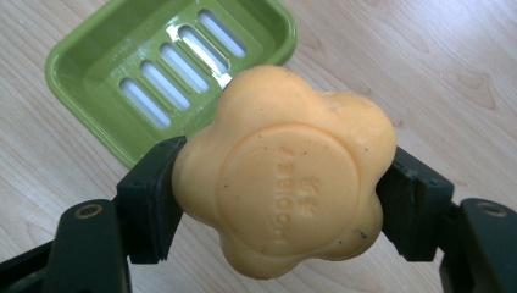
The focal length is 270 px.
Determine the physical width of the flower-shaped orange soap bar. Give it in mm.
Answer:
60
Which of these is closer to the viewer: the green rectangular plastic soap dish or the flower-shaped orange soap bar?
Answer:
flower-shaped orange soap bar
